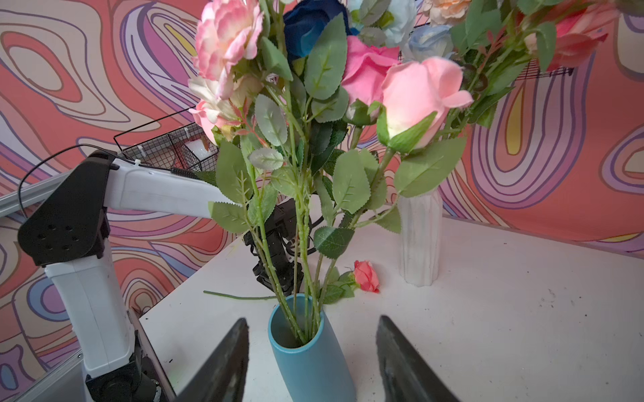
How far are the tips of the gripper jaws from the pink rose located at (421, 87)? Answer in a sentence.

Measured at the fingertips, my distance to the pink rose located at (421, 87) is 14.3 cm.

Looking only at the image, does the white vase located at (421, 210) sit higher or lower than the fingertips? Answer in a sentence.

In the image, the white vase located at (421, 210) appears higher than the fingertips.

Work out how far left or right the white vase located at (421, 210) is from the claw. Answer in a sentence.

To line the gripper up with the white vase, it needs to move 20.4 cm right.

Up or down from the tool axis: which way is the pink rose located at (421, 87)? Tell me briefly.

It's up.

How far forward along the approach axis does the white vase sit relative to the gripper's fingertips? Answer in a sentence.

The gripper's remaining advance to be level with the white vase is 30.9 cm.

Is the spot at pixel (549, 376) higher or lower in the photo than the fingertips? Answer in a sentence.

The spot at pixel (549, 376) is lower in the photo.

